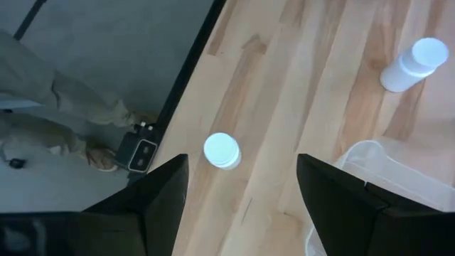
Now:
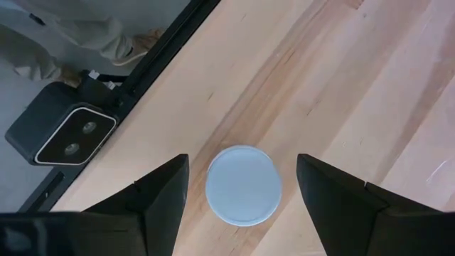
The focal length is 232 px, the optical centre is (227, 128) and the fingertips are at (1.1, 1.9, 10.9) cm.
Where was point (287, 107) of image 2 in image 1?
[242, 114]
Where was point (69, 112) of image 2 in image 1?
[138, 142]
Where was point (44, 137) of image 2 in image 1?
[130, 156]
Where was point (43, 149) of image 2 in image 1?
[130, 162]
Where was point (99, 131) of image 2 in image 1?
[150, 152]
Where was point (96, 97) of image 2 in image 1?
[146, 134]
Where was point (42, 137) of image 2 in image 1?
[129, 156]
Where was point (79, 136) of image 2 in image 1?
[142, 155]
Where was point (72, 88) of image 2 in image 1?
[135, 133]
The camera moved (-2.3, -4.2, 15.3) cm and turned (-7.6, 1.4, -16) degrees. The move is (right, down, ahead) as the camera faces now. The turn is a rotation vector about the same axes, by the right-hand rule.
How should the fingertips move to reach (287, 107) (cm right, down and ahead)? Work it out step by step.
Same point in image 1: (242, 114)
Lens distortion: small
Corrected for the turn = (242, 114) rotated by (7.6, -1.4, 16) degrees = (244, 87)
Shift in x = 244 − 287 = -43 px
Pixels from centre = 244 − 227 = 17 px
Depth = (focal length × move right − pixels from centre × move ahead) ÷ shift = (232 × (-2.3) − 17 × 15.3) ÷ (-43) = (-533.6 − 260.1) ÷ (-43) = -793.7 ÷ (-43) = 18.5 cm
Right of the camera = (x − centre x) × depth ÷ focal length = (287 − 227) × 18.5 ÷ 232 = 4.8 cm
Down from the camera = (y − centre y) × depth ÷ focal length = (107 − 128) × 18.5 ÷ 232 = -1.7 cm
Offset = (right, down, depth) − fingertips = (4.8, -1.7, 18.5) − (1.1, 1.9, 10.9) = (3.7, -3.6, 7.6) cm
If I closed now, would that point be between the fingertips? no
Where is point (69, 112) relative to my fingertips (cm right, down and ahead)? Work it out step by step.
Same point in image 1: (138, 142)
Lens distortion: small
Corrected for the turn = (138, 142) rotated by (7.6, -1.4, 16) degrees = (135, 85)
Shift in x = 135 − 69 = 66 px
Pixels from centre = 135 − 227 = -92 px
Depth = (focal length × move right − pixels from centre × move ahead) ÷ shift = (232 × (-2.3) − (-92) × 15.3) ÷ 66 = (-533.6 − (-1407.6)) ÷ 66 = 874 ÷ 66 = 13.2 cm
Right of the camera = (x − centre x) × depth ÷ focal length = (69 − 227) × 13.2 ÷ 232 = -9.0 cm
Down from the camera = (y − centre y) × depth ÷ focal length = (112 − 128) × 13.2 ÷ 232 = -0.9 cm
Offset = (right, down, depth) − fingertips = (-9.0, -0.9, 13.2) − (1.1, 1.9, 10.9) = (-10.1, -2.8, 2.3) cm
If I closed now, would that point be between the fingertips? no
